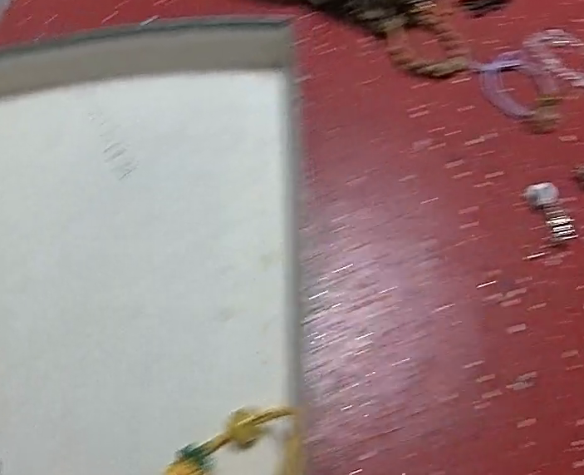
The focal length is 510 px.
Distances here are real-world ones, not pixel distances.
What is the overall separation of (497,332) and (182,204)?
159mm

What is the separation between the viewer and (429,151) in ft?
0.878

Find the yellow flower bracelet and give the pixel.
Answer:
(237,473)

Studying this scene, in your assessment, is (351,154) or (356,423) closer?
(356,423)

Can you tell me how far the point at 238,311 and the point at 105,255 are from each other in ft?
0.229

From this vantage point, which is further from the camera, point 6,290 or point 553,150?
point 553,150

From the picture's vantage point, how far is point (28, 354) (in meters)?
0.205

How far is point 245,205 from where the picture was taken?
0.244 m

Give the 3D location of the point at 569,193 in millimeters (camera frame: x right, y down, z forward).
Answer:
(156, -31, 260)

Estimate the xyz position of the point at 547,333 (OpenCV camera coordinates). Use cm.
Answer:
(12.2, 4.0, 22.0)

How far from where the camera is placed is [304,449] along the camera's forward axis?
0.189 metres

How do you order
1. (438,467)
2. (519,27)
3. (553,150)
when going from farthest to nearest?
(519,27)
(553,150)
(438,467)

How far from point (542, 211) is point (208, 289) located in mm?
178

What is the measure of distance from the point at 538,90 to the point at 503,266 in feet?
0.465

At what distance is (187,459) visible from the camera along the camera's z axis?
0.185 m

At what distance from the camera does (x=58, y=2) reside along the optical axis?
13.54 inches

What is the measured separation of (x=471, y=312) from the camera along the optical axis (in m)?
0.224

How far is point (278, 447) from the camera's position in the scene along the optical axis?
19.0cm
